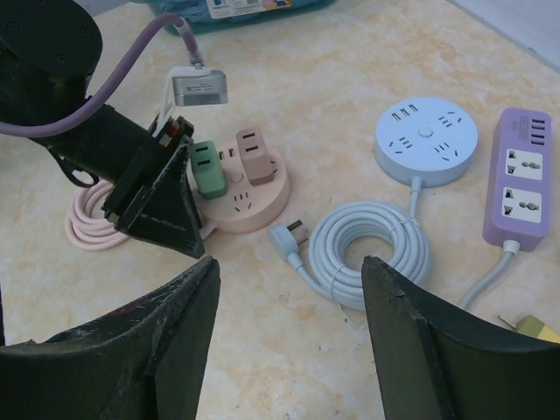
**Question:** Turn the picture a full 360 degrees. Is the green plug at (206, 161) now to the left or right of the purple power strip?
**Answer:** left

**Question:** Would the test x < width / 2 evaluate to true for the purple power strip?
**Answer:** no

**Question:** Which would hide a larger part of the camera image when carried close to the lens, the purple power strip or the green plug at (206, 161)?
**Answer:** the purple power strip

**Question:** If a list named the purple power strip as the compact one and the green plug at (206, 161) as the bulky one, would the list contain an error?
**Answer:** yes

